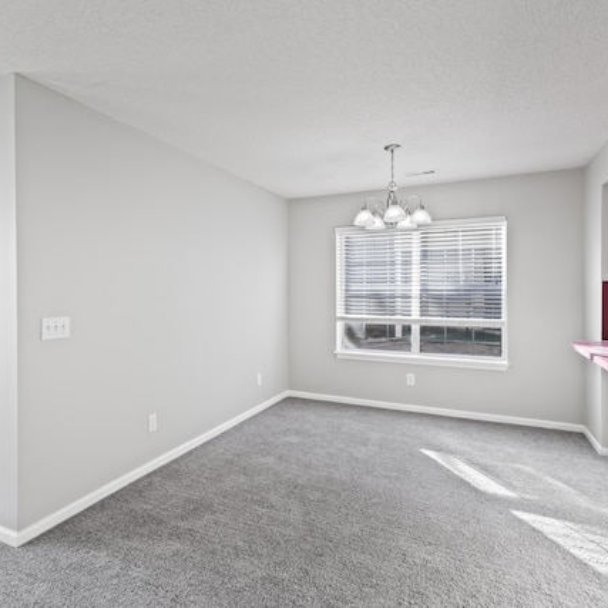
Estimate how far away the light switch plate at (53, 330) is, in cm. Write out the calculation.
Endpoints: (41, 328), (70, 328)
True size: about 17.5 cm
Apparent size = 70 - 41 = 29 px
Focal length: about 420 px
Depth = focal length * true size / apparent size = 420 * 17.5 / 29 = 253.4 cm
